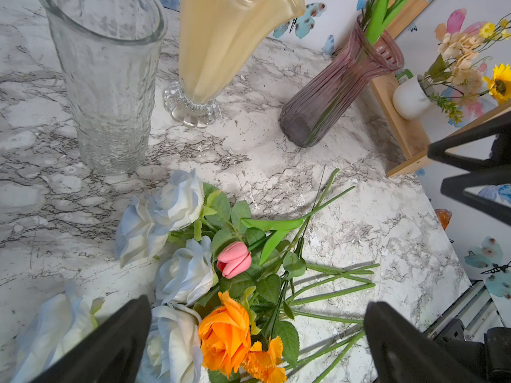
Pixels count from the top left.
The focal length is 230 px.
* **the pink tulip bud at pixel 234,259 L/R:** Left
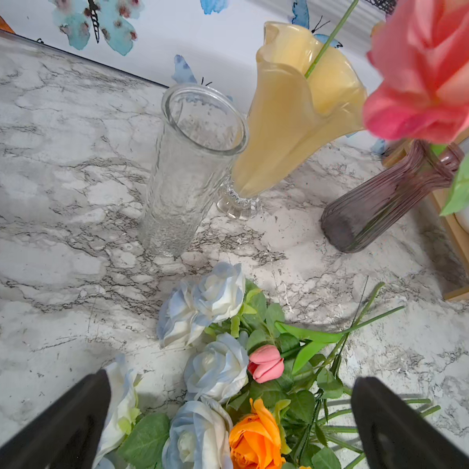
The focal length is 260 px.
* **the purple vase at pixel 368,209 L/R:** Right
